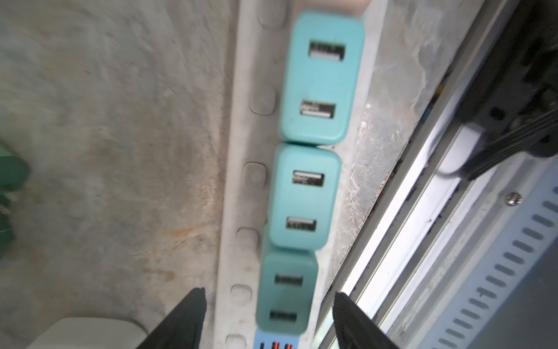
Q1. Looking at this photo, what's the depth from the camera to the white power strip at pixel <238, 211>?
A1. That's 12.9 centimeters.

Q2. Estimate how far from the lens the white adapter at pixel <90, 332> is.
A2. Depth: 17.0 centimeters.

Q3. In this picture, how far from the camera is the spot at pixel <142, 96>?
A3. 14.4 centimeters, roughly.

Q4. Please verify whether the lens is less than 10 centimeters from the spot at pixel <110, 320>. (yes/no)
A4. no

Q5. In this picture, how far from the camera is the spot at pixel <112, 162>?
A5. About 15.5 centimeters.

